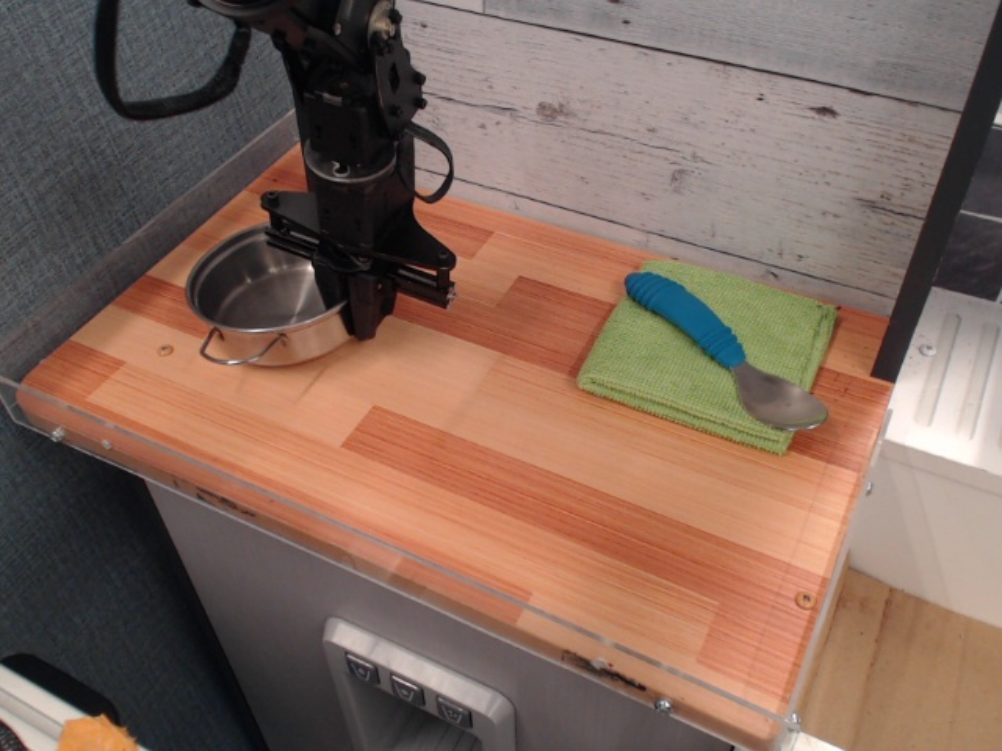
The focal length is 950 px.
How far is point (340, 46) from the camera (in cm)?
33.1
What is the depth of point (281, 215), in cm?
46.9
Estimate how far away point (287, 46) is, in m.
0.374
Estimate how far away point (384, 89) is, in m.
0.374
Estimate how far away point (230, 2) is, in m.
0.292
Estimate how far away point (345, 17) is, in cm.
32.7
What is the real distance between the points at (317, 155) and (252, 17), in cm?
12.2
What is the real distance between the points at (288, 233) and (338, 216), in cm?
4.8
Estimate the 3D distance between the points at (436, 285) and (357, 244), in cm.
4.2
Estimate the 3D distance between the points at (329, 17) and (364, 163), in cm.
8.4
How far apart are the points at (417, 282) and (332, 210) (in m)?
0.053
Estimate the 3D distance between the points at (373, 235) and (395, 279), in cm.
3.0
